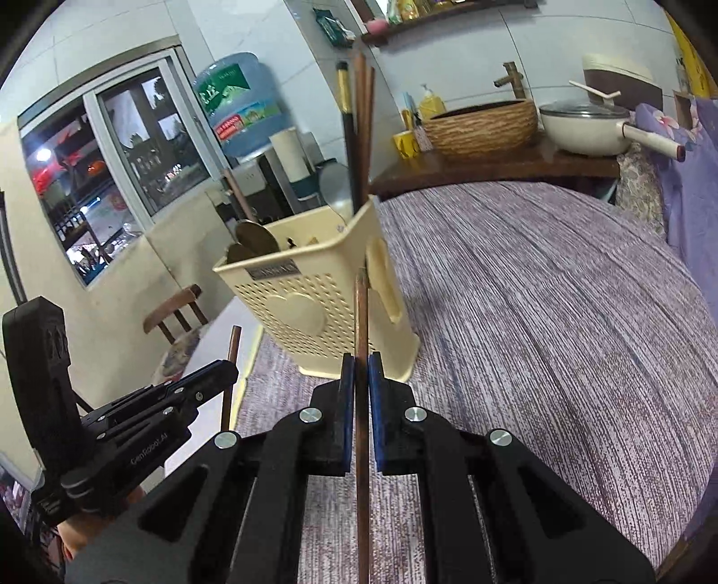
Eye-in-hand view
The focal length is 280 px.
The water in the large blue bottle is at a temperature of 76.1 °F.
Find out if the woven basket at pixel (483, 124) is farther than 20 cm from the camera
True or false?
true

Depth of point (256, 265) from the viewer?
Approximately 19.3 cm.

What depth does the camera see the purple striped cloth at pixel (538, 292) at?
25.2 cm, roughly.

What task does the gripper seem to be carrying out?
It seems to be handling a thin brown stick near a utensil holder, perhaps to put it in or after taking it out.

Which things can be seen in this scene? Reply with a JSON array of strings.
["gripper", "thin brown stick", "cream plastic basket", "utensils", "striped tablecloth", "white pan with lid", "woven basket", "large blue water bottle", "window", "wooden chair", "yellow mug"]

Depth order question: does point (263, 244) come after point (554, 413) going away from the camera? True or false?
true

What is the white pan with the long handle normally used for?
It is normally used for cooking food on a stove.

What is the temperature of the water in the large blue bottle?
76.1 °F

